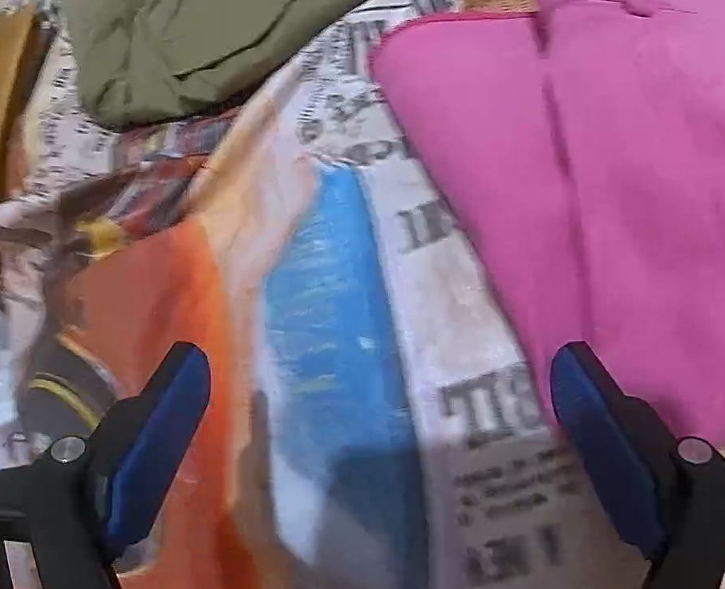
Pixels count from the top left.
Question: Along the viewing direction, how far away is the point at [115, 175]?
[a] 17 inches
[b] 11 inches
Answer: b

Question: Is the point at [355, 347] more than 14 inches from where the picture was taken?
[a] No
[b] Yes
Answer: a

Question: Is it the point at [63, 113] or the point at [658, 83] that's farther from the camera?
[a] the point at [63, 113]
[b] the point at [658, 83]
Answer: a

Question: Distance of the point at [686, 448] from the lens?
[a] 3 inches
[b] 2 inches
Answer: a

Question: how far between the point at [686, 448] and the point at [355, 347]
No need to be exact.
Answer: 4 inches.

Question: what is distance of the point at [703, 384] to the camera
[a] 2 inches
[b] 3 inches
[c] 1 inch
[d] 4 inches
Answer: d

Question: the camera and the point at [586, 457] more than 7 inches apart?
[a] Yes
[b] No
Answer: b

